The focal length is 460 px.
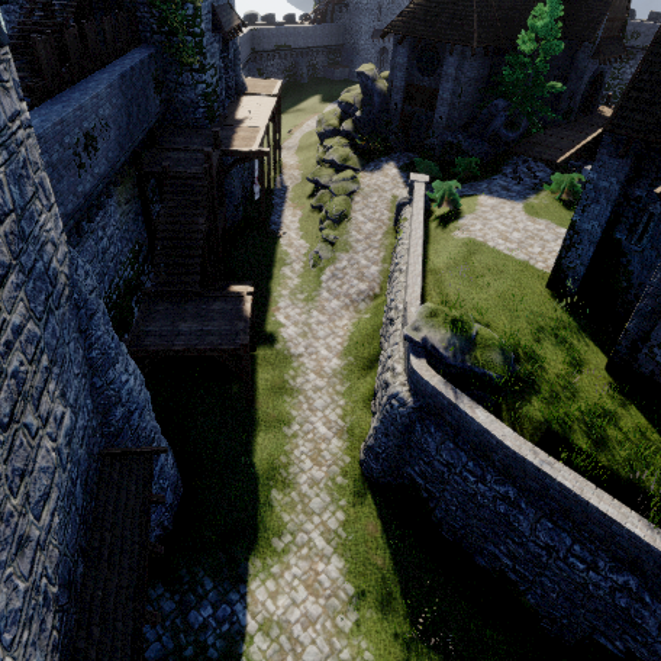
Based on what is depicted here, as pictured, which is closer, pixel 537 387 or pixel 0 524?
pixel 0 524

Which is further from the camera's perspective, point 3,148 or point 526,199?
point 526,199

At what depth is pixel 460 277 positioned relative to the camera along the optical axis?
17436 mm

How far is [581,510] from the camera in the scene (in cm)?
1104

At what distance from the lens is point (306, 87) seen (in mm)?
58767

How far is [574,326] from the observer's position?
1538 cm

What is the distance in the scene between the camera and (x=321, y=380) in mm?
19303

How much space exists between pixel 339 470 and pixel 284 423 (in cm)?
263

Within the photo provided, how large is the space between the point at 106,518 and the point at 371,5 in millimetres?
69764

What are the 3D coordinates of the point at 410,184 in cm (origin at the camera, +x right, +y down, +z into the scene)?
(442, -805, 2463)

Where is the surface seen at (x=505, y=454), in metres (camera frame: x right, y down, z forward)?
(4.37, 3.02, 11.99)

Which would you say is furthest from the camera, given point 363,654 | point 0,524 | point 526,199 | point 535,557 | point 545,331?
point 526,199

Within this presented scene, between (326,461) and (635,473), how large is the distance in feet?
29.9

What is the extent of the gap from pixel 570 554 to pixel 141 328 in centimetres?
1418

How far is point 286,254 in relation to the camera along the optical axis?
85.8ft

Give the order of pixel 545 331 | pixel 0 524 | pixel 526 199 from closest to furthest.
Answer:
pixel 0 524, pixel 545 331, pixel 526 199

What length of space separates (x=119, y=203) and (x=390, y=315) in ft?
38.9

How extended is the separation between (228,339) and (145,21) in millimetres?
17424

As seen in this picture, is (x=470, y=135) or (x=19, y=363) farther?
(x=470, y=135)

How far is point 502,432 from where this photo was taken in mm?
12070

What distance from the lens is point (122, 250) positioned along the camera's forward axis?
1905 cm

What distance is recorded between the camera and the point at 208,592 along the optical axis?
13.5 m

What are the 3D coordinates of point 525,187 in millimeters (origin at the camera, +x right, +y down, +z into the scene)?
(10774, -7959, 24824)
